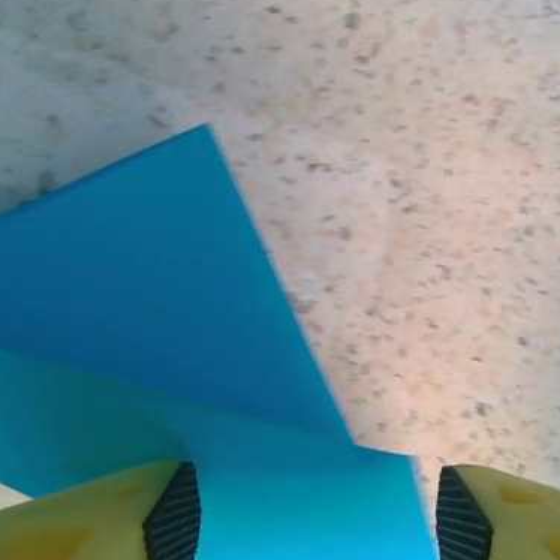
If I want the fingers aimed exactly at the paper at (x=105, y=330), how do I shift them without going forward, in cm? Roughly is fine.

4 to the left / 1 up

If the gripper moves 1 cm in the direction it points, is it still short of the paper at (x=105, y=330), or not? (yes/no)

Yes.

